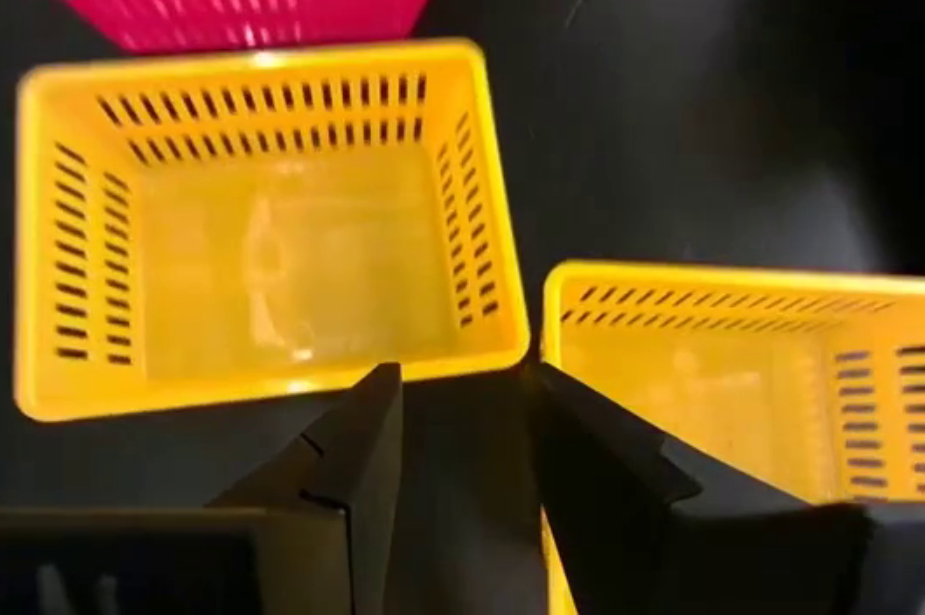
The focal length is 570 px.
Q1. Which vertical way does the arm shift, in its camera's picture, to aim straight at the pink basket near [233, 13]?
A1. up

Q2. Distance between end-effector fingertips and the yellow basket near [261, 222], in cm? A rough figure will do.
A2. 16cm

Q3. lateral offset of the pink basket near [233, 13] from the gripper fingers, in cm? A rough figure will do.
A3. left: 9cm

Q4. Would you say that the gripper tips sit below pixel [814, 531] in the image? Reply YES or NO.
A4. NO

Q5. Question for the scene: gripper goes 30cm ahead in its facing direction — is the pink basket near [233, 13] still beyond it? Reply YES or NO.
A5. NO

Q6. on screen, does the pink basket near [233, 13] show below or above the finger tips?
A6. above

